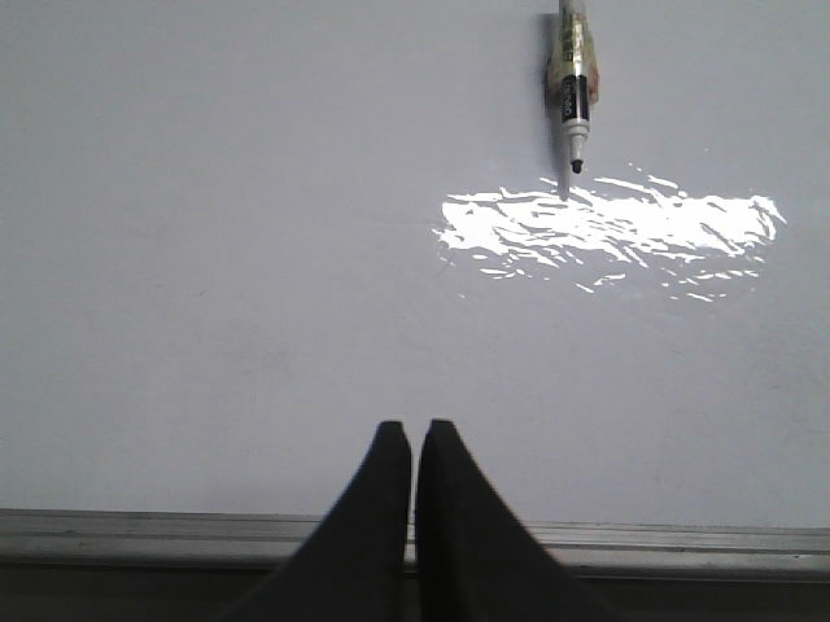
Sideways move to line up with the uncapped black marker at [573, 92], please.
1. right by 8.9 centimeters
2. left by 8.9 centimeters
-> 1.
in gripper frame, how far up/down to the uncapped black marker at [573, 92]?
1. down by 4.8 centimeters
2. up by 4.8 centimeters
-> 2.
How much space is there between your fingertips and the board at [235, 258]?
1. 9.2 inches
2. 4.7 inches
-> 1.
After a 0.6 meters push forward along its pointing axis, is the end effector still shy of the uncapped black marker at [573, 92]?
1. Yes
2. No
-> 2.
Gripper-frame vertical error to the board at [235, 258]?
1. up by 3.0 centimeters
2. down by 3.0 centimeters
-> 2.
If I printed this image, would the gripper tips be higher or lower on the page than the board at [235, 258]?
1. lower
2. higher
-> 1.
